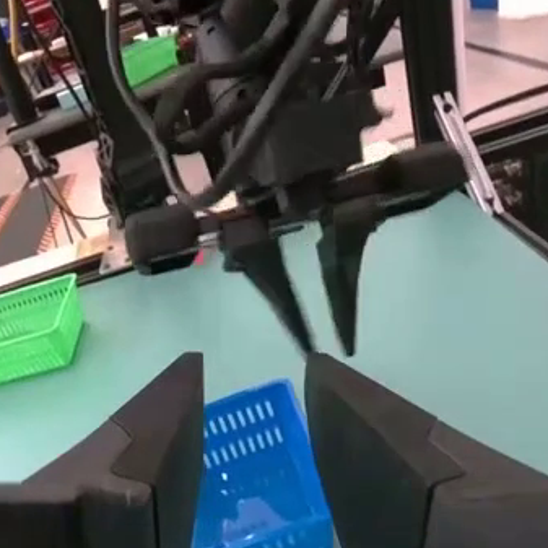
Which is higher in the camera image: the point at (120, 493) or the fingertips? the fingertips
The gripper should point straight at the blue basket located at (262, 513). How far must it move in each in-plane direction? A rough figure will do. right 3cm, down 21cm
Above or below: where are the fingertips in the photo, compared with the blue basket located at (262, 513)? above
